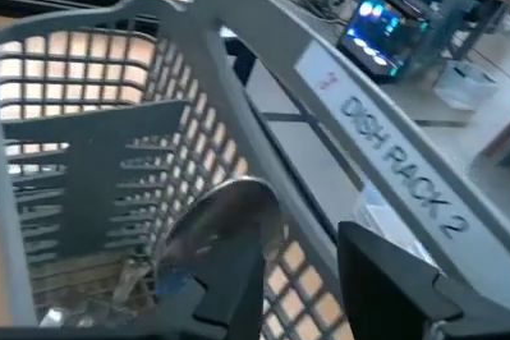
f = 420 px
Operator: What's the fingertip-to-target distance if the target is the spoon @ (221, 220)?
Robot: I'd put it at 2.9 cm.
